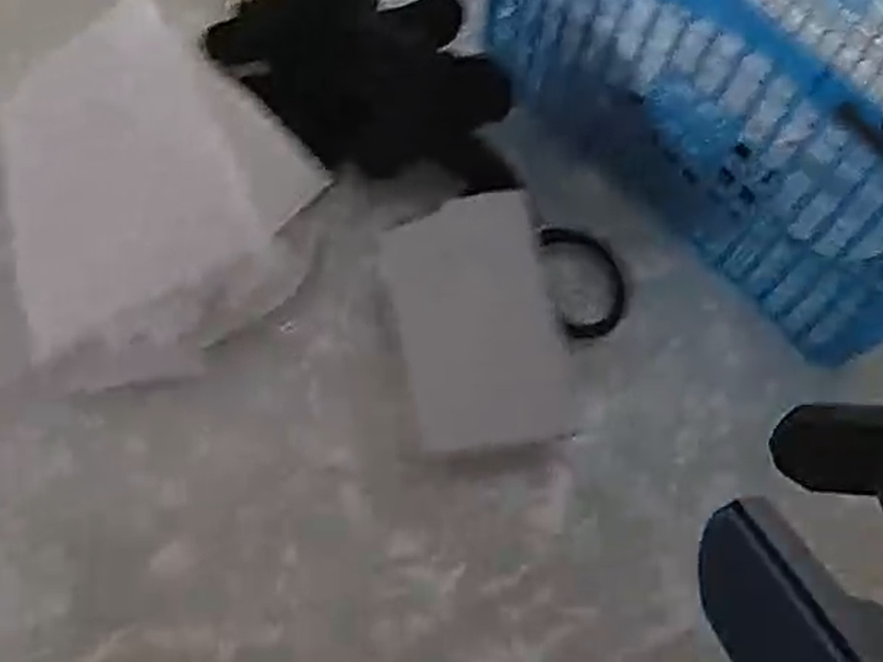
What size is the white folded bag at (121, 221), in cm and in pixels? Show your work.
True size: about 11.9 cm
Edge pixels: (23, 319), (250, 94)
Size in pixels = sqrt((250 - 23)^2 + (319 - 94)^2) = 320 px
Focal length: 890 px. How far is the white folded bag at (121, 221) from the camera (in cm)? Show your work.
Distance from the camera = focal length * true size / size in pixels = 890 * 11.9 / 320 = 33.1 cm
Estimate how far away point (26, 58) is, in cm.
39.8
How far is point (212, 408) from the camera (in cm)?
31.2
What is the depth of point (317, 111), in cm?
35.5
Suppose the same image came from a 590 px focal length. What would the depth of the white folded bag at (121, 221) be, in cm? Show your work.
Distance from the camera = focal length * true size / size in pixels = 590 * 11.9 / 320 = 21.9 cm
